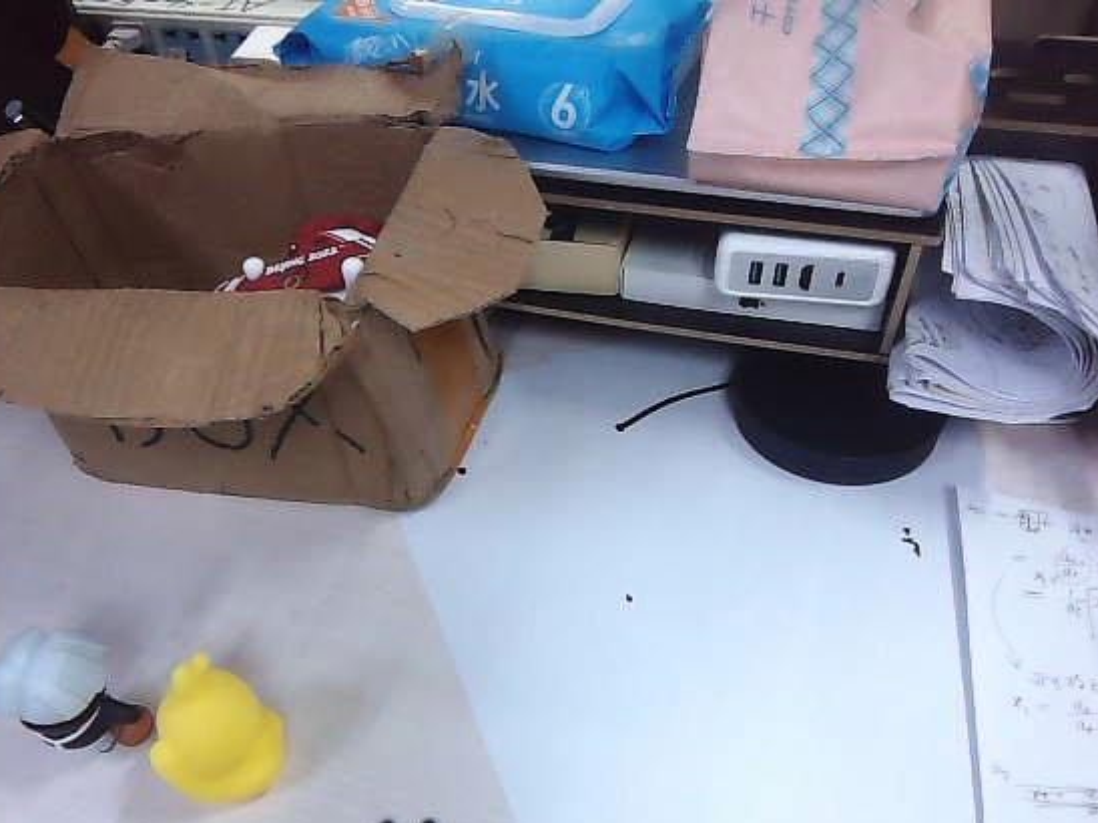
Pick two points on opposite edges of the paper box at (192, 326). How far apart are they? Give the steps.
Actual size ~ 17.0 cm
Edges: (175, 486), (214, 130)
Size in the image = sqrt((214 - 175)**2 + (486 - 130)**2) = 358 px
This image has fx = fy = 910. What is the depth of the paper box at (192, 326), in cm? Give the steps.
Depth = focal length * actual size / size in the image = 910 * 17.0 / 358 = 43.2 cm
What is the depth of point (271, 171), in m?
0.427
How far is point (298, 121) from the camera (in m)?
0.410
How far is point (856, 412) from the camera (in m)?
0.446
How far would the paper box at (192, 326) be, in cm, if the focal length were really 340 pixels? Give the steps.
Depth = focal length * actual size / size in the image = 340 * 17.0 / 358 = 16.1 cm
